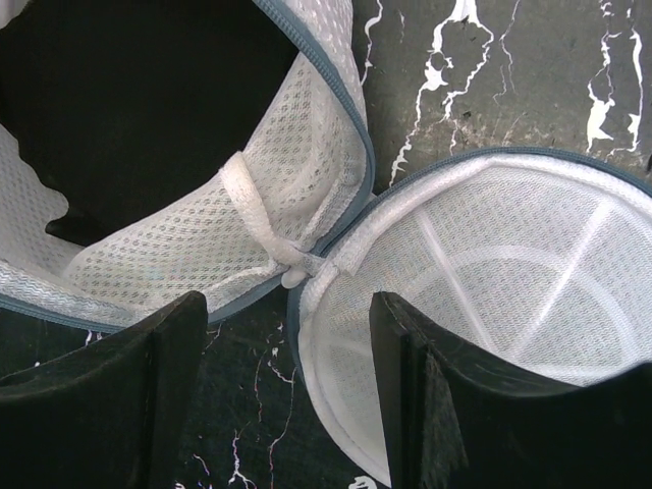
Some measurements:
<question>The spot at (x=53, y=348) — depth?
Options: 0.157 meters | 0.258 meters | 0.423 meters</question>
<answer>0.258 meters</answer>
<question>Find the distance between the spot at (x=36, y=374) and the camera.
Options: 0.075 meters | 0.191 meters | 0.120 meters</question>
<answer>0.075 meters</answer>
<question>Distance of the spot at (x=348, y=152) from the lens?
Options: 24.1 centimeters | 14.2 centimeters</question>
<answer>14.2 centimeters</answer>
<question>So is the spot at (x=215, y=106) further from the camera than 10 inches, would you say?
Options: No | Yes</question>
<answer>No</answer>
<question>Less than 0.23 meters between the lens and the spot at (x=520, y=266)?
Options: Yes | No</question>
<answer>Yes</answer>
